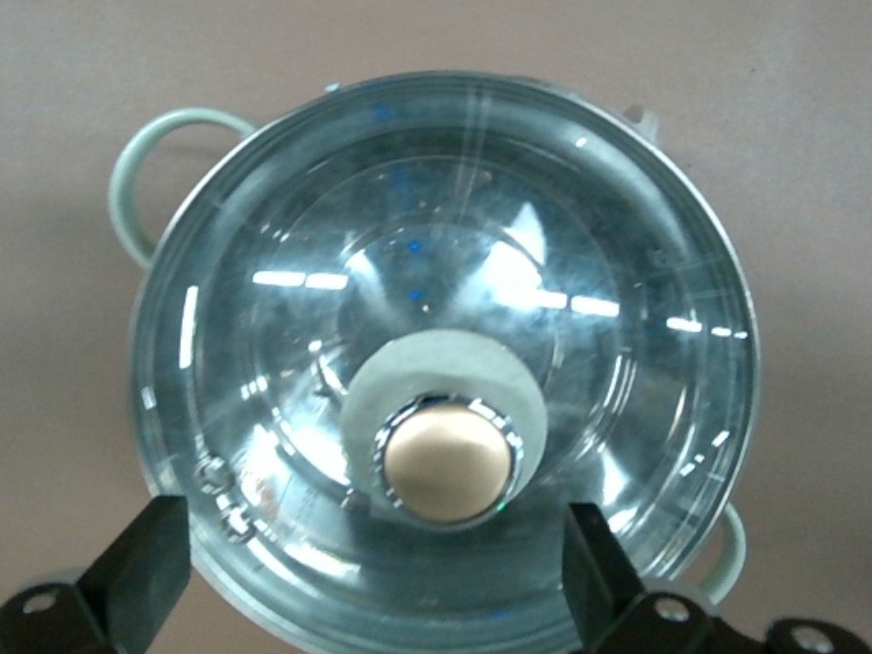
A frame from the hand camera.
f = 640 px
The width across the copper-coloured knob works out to 1.5 inches.
